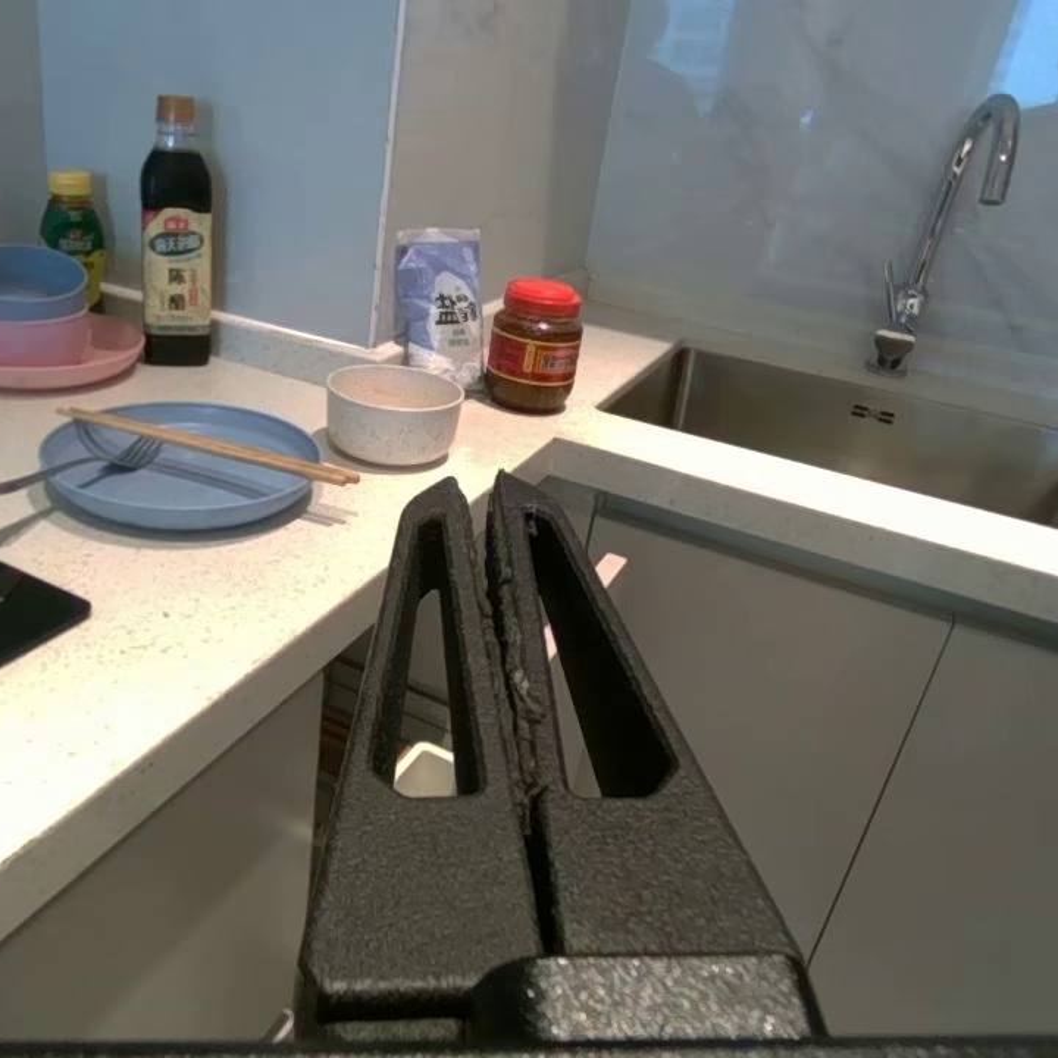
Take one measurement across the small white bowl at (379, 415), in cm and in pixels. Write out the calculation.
Real size ≈ 10.5 cm
Edges: (328, 415), (459, 415)
Apparent size = 459 - 328 = 131 px
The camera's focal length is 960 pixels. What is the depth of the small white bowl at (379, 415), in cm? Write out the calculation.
Distance from the camera = focal length · real size / apparent size = 960 · 10.5 / 131 = 76.9 cm
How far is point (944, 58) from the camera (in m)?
1.105
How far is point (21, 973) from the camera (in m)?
0.460
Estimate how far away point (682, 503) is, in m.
0.855
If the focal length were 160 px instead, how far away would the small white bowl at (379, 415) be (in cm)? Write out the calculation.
Distance from the camera = focal length · real size / apparent size = 160 · 10.5 / 131 = 12.8 cm
